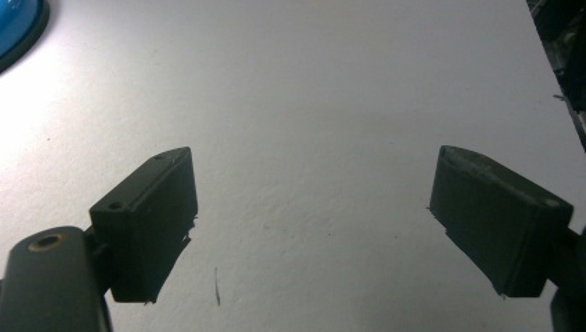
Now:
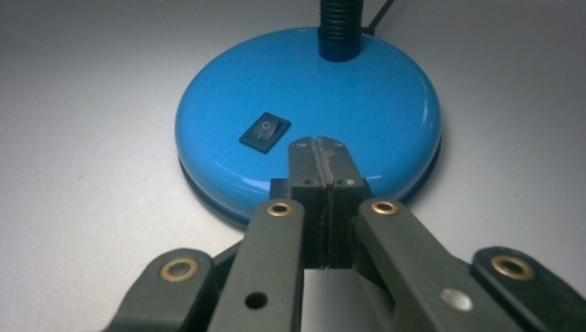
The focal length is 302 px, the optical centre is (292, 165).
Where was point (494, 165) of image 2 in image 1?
[82, 29]
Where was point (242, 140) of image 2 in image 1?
out of view
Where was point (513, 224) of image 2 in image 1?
[76, 57]
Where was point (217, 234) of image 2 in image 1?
out of view
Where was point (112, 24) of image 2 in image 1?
out of view
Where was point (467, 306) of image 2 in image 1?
out of view
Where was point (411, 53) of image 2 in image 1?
out of view
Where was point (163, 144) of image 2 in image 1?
out of view
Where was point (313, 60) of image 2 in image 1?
out of view
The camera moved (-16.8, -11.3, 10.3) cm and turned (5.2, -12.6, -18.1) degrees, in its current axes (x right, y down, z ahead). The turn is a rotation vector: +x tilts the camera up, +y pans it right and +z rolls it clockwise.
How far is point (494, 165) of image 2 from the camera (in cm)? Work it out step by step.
Match in image 1: (82, 29)
Lens distortion: small
With the camera's turn undone = (82, 29) rotated by (-5.2, 12.6, 18.1) degrees = (213, 31)
Disparity in x = 213 - 494 = -281 px
Pixels from centre = 213 - 292 = -79 px
Depth = (focal length * move right - pixels from centre * move ahead) / disparity = (302 * (-16.8) - (-79) * 10.3) / (-281) = (-5073.6 - (-813.7)) / (-281) = -4259.9 / (-281) = 15.2 cm
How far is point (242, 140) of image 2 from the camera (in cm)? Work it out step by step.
Match in image 1: out of view, so can't triangulate
Estimated depth: about 13.5 cm
